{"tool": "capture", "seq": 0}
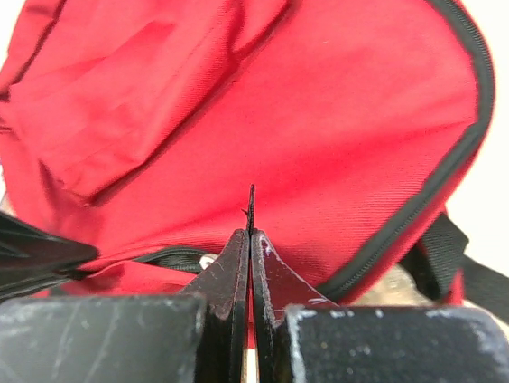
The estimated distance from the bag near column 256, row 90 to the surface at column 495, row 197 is 6.7 inches.
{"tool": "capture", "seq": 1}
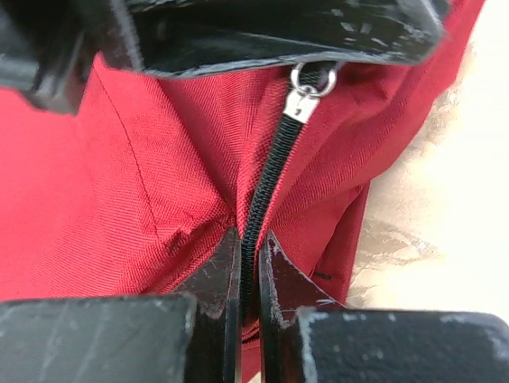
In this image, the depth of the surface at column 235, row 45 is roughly 3.6 inches.
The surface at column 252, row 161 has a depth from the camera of 5.0 inches.
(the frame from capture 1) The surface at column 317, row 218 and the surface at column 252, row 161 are 2.5 inches apart.
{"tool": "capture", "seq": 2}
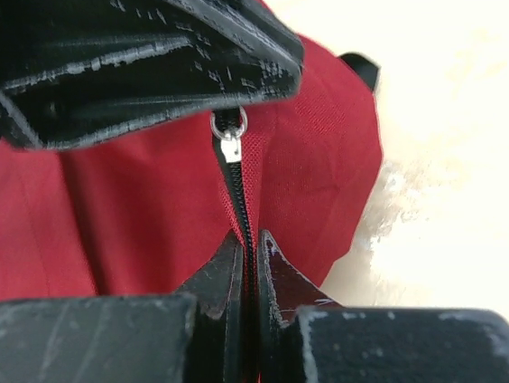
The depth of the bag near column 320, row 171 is 6.5 inches.
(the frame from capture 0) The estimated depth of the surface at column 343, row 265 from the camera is 7.7 inches.
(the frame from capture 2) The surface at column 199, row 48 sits 3.8 inches from the camera.
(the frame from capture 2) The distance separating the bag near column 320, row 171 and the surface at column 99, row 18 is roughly 4.3 inches.
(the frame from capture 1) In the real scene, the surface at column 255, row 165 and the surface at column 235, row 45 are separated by 1.7 inches, point to point.
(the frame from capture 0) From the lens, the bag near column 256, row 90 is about 10.3 inches away.
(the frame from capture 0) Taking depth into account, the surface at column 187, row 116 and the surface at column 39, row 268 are 5.6 inches apart.
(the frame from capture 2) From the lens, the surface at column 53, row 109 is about 4.0 inches away.
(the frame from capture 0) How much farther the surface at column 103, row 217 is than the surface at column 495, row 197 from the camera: 2.7 inches.
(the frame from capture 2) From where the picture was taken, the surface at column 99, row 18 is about 3.4 inches away.
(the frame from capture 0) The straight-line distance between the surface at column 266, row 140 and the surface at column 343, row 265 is 4.1 inches.
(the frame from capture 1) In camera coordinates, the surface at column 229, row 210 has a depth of 5.7 inches.
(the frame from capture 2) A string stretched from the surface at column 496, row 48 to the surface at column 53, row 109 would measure 13.0 inches.
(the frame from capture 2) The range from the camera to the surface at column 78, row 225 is 8.8 inches.
